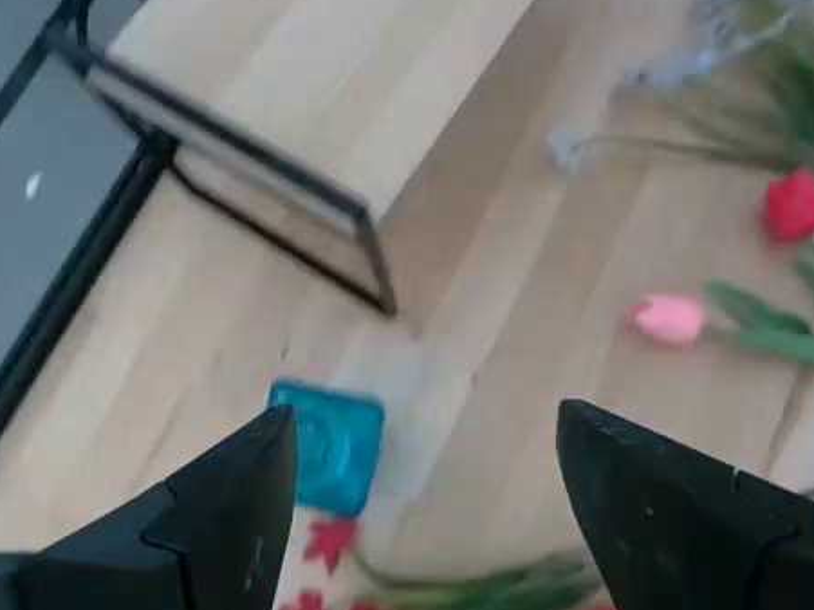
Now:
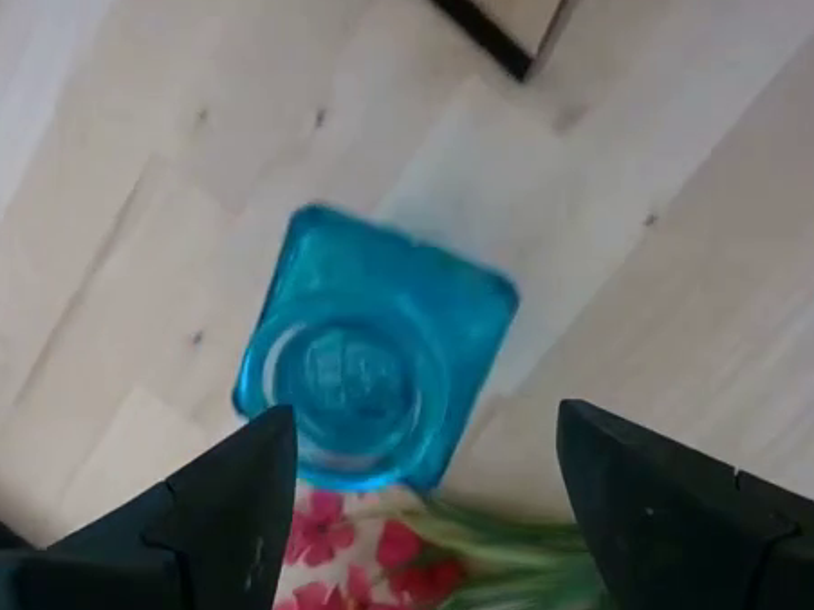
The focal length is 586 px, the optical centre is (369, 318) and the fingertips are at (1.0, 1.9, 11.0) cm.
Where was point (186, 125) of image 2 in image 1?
[208, 366]
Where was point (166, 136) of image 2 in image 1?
[196, 373]
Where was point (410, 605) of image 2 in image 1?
out of view
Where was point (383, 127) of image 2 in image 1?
[319, 352]
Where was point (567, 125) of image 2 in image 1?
[418, 336]
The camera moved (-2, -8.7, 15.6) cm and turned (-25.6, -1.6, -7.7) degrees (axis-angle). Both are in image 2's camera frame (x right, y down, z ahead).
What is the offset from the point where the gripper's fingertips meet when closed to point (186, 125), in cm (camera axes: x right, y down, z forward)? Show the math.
Match in image 1: (208, 366)
Lens distortion: small
Corrected for the turn = (208, 366) rotated by (25.6, 1.6, 7.7) degrees = (228, 72)
Shift in y = 72 - 125 = -53 px
Pixels from centre = 72 - 318 = -246 px
Depth = (focal length * move down - pixels from centre * move ahead) / shift = (586 * (-8.7) - (-246) * 15.6) / (-53) = (-5098.2 - (-3837.6)) / (-53) = -1260.6 / (-53) = 23.8 cm
Right of the camera = (x - centre x) * depth / focal length = (186 - 369) * 23.8 / 586 = -7.4 cm
Down from the camera = (y - centre y) * depth / focal length = (125 - 318) * 23.8 / 586 = -7.8 cm
Offset = (right, down, depth) - fingertips = (-7.4, -7.8, 23.8) - (1.0, 1.9, 11.0) = (-8.4, -9.7, 12.8) cm
Between the fingers? no
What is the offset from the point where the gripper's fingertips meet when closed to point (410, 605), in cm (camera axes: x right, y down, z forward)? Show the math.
Match in image 1: out of view, so can't triangulate
Estimated depth: about 25.8 cm
Right of the camera: about 1.8 cm
Down from the camera: about 12.8 cm
Offset = (right, down, depth) - fingertips = (1.8, 12.8, 25.8) - (1.0, 1.9, 11.0) = (0.8, 10.9, 14.8) cm
Between the fingers? no
